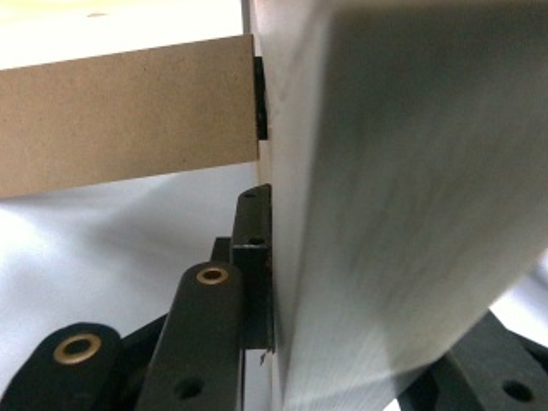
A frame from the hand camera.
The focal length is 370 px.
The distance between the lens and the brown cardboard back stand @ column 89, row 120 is 164 mm.
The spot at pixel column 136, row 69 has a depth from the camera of 153 mm.
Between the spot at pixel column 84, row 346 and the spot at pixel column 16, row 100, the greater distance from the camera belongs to the spot at pixel column 16, row 100.
